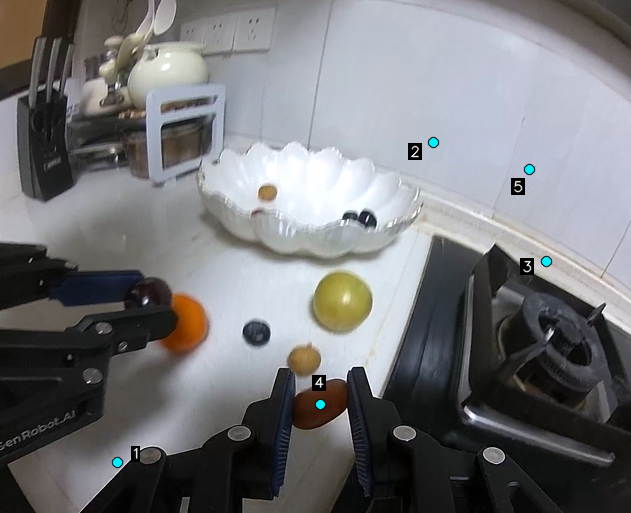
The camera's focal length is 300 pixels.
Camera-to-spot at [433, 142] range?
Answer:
42.6 cm.
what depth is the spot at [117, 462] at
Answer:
12.1 cm.
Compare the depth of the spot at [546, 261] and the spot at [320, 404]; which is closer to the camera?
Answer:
The spot at [320, 404].
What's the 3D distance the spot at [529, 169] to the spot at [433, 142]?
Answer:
16.0 cm.
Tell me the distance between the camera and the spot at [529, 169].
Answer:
36.5 cm.
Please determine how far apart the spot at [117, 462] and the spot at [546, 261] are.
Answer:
59.2 cm.
